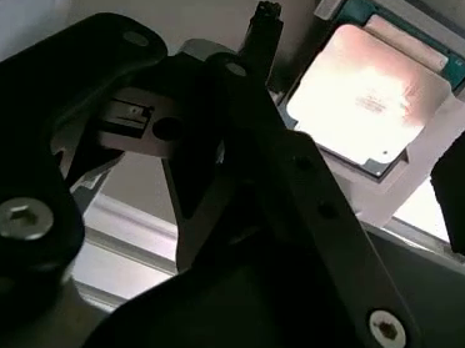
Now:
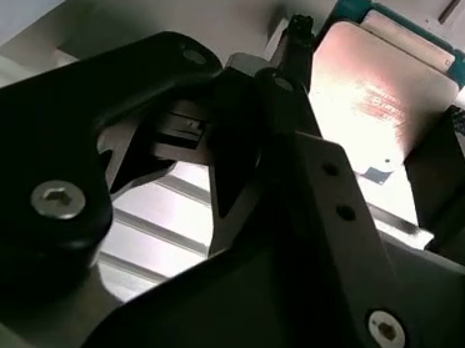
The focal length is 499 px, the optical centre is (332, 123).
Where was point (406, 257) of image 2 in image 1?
on the gripper
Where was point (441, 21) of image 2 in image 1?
[455, 93]
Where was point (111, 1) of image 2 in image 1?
hidden
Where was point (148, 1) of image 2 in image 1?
hidden
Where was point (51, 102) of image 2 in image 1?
on the gripper
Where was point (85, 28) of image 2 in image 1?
hidden
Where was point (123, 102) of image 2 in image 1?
on the gripper
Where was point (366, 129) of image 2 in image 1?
hidden
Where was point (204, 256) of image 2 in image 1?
hidden
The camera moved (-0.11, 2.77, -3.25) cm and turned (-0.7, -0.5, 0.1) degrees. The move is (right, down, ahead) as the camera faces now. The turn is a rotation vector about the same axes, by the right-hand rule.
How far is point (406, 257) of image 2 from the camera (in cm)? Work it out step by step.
In image 1: it moves with the camera, so can't triangulate
Depth ≈ 8.5 cm
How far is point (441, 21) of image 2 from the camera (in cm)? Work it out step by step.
In image 1: (455, 93)
Lens distortion: small
Corrected for the turn = (455, 93) rotated by (0.7, 0.5, -0.1) degrees = (460, 87)
Shift in y = 87 − 21 = 66 px
Pixels from centre = 87 − 123 = -36 px
Depth = (focal length × move down − pixels from centre × move ahead) / shift = (499 × 2.77 − (-36) × (-3.25)) / 66 = (1382.23 − 117) / 66 = 1265.23 / 66 = 19.2 cm
